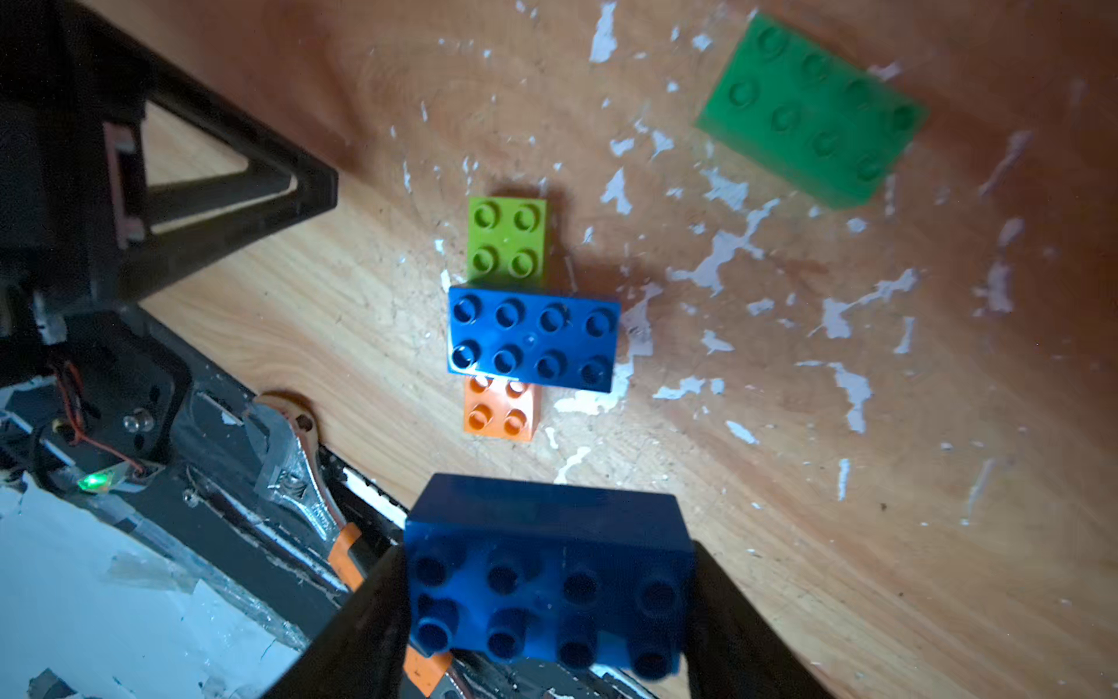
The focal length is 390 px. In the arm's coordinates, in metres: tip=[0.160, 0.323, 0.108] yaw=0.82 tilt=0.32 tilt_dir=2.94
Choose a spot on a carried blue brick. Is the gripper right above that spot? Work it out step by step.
Carried blue brick: at (548, 546)
Spot straight below the gripper: (551, 565)
Gap right in the image: about 0.001 m
Gap up in the image: about 0.012 m
Image right, in the arm's axes = (cos(yaw), sin(yaw)) = (cos(0.82), sin(0.82)) = (0.682, 0.731)
Image up, in the arm's axes = (-sin(yaw), cos(yaw)) = (-0.731, 0.682)
Move = gap right * image right + gap up * image up = 0.001 * (0.682, 0.731) + 0.012 * (-0.731, 0.682) = (-0.008, 0.009) m
New position = tip + move = (0.160, 0.323) + (-0.008, 0.009) = (0.152, 0.332) m
Length of the move = sqrt((-0.008)^2 + 0.009^2) = 0.012 m
Lined up (within 0.02 m)? 0.012 < 0.02, so yes
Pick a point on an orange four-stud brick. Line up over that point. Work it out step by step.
Orange four-stud brick: at (502, 412)
Spot straight below the gripper: (551, 565)
Gap right in the image: about -0.034 m
Gap up in the image: about 0.008 m
Image right, in the arm's axes = (cos(yaw), sin(yaw)) = (cos(0.82), sin(0.82)) = (0.682, 0.731)
Image up, in the arm's axes = (-sin(yaw), cos(yaw)) = (-0.731, 0.682)
Move = gap right * image right + gap up * image up = -0.034 * (0.682, 0.731) + 0.008 * (-0.731, 0.682) = (-0.029, -0.019) m
New position = tip + move = (0.160, 0.323) + (-0.029, -0.019) = (0.131, 0.304) m
Length of the move = sqrt((-0.029)^2 + (-0.019)^2) = 0.035 m
Already lined up (within 0.02 m)? 0.035 >= 0.02, so no
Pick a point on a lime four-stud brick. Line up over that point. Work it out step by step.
Lime four-stud brick: at (508, 240)
Spot straight below the gripper: (551, 565)
Gap right in the image: about -0.031 m
Gap up in the image: about 0.076 m
Image right, in the arm's axes = (cos(yaw), sin(yaw)) = (cos(0.82), sin(0.82)) = (0.682, 0.731)
Image up, in the arm's axes = (-sin(yaw), cos(yaw)) = (-0.731, 0.682)
Move = gap right * image right + gap up * image up = -0.031 * (0.682, 0.731) + 0.076 * (-0.731, 0.682) = (-0.077, 0.029) m
New position = tip + move = (0.160, 0.323) + (-0.077, 0.029) = (0.083, 0.352) m
Length of the move = sqrt((-0.077)^2 + 0.029^2) = 0.082 m
Already lined up (within 0.02 m)? 0.082 >= 0.02, so no
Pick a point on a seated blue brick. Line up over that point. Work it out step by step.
Seated blue brick: at (531, 339)
Spot straight below the gripper: (551, 565)
Gap right in the image: about -0.017 m
Gap up in the image: about 0.042 m
Image right, in the arm's axes = (cos(yaw), sin(yaw)) = (cos(0.82), sin(0.82)) = (0.682, 0.731)
Image up, in the arm's axes = (-sin(yaw), cos(yaw)) = (-0.731, 0.682)
Move = gap right * image right + gap up * image up = -0.017 * (0.682, 0.731) + 0.042 * (-0.731, 0.682) = (-0.042, 0.016) m
New position = tip + move = (0.160, 0.323) + (-0.042, 0.016) = (0.118, 0.339) m
Length of the move = sqrt((-0.042)^2 + 0.016^2) = 0.045 m
Already lined up (within 0.02 m)? 0.045 >= 0.02, so no
